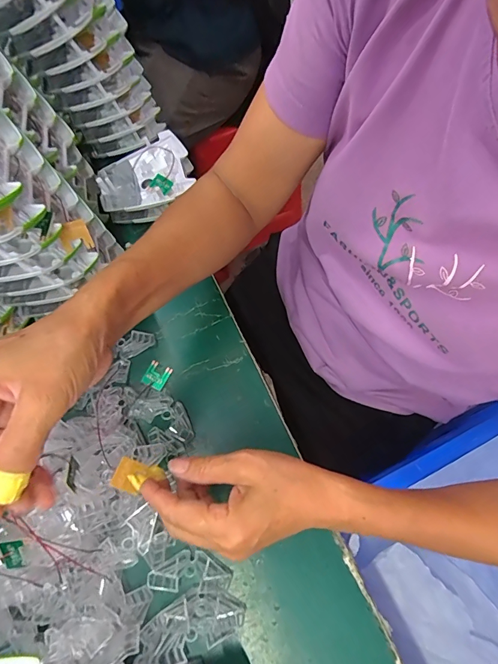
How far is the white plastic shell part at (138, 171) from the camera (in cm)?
45.6
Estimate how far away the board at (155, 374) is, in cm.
39.3
